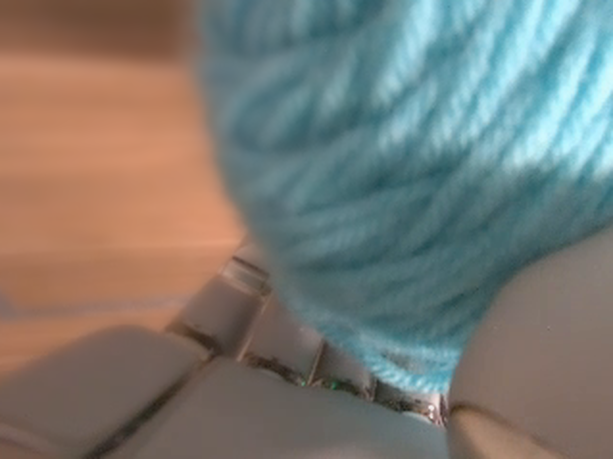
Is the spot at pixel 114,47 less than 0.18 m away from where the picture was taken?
No
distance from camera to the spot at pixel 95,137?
Approximately 0.38 m
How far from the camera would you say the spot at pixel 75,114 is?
Approximately 0.37 m
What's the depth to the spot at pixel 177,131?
Approximately 0.39 m
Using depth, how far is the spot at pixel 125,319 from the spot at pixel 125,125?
Approximately 0.24 m
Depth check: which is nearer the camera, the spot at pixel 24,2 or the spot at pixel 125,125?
The spot at pixel 24,2
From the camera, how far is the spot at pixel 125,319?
Approximately 0.54 m
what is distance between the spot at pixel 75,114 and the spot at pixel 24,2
Approximately 0.07 m
